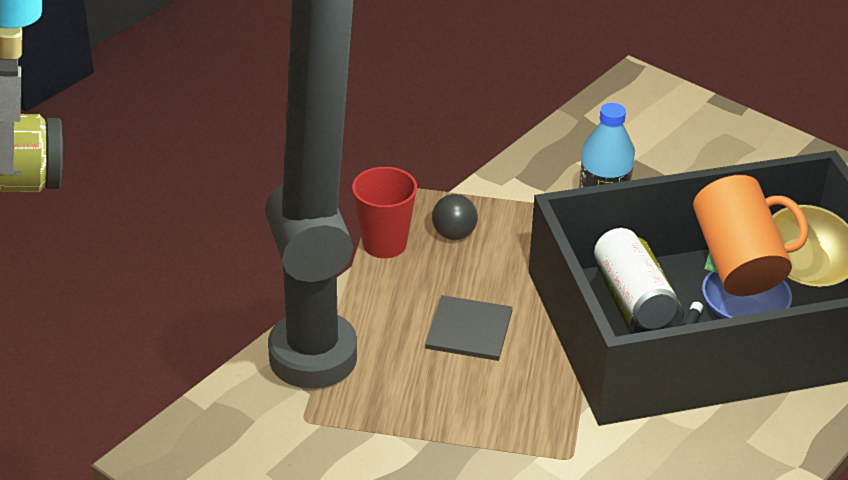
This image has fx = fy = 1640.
Which is at less depth: the mug at (746, 234) or the jar at (35, 155)? Format: JSON Answer: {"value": "jar"}
Need depth of the spot at pixel (281, 309) from the camera. Report lengths in metres. Format: JSON Answer: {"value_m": 2.84}
Distance of the tile at (469, 328) from the lens? Report lengths in metres. Format: JSON Answer: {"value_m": 1.89}
I'd like the distance from the camera to the can at (636, 279). Report lengths in metres. Format: JSON Answer: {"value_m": 1.78}
Depth of the spot at pixel (434, 113) from the viewer? Report lengths in metres. Format: JSON Answer: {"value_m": 3.29}
Checking: how far is the spot at pixel (304, 270) from my camera right now? Report lengths in metres. Format: JSON Answer: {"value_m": 1.71}
How far is the jar at (35, 155) away from the mug at (746, 234)? Report lengths in metres. Format: JSON Answer: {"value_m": 0.77}
